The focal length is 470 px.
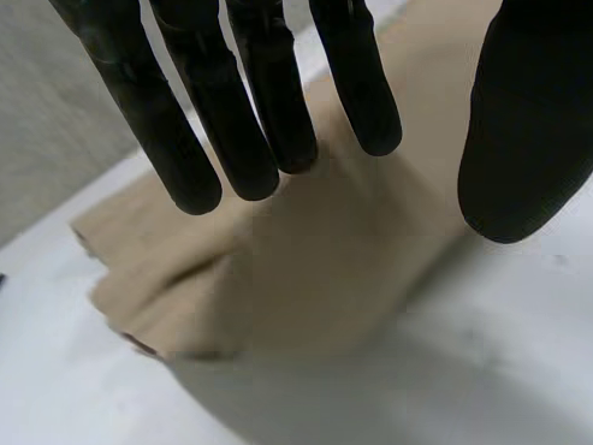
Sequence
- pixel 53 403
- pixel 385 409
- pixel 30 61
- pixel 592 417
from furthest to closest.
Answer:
pixel 30 61 > pixel 53 403 > pixel 385 409 > pixel 592 417

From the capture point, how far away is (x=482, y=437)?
166 millimetres

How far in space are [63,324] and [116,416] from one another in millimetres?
143

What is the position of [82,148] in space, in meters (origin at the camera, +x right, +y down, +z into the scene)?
(-0.314, -0.109, 0.715)

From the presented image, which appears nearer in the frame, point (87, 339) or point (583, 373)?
point (583, 373)

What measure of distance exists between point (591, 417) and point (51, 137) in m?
0.722

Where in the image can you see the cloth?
(306, 276)

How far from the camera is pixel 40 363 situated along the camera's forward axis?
338 millimetres

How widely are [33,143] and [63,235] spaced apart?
193 mm

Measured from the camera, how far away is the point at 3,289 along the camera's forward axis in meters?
0.506

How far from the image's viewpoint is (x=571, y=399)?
16.4 cm

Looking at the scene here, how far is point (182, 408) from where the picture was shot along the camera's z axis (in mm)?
238

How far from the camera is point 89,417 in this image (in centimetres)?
26.7

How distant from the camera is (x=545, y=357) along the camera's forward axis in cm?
18.0

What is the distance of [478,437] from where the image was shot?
0.166 metres

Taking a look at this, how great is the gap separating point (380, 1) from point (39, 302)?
0.642 meters

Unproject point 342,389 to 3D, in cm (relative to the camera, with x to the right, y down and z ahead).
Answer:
(2.0, 7.2, 20.4)

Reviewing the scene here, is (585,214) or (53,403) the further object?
(53,403)
